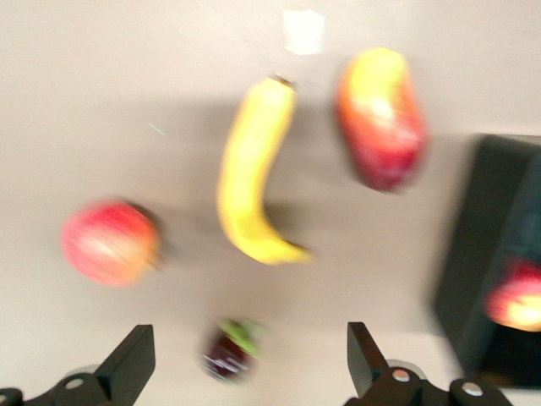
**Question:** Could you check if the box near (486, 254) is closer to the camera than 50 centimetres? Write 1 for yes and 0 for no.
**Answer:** 1

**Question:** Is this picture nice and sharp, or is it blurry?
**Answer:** Blurry, as if from motion

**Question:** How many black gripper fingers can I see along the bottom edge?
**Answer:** Two

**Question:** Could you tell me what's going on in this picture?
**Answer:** A black gripper is above a pale surface with a banana, a red-yellow mango-like fruit, a red apple-like fruit and a small dark fruit with a green top, next to a black box holding another red and yellow fruit.

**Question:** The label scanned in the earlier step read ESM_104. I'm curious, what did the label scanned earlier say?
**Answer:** The scanned label read ESM_104.

